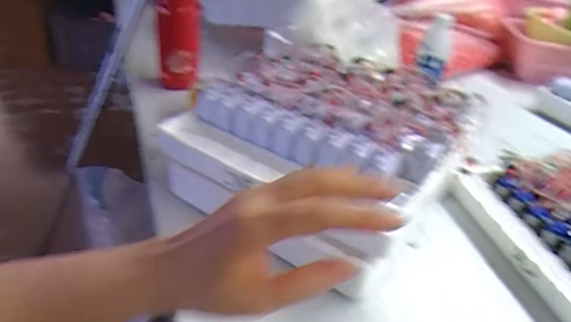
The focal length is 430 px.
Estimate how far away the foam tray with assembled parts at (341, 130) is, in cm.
53.0
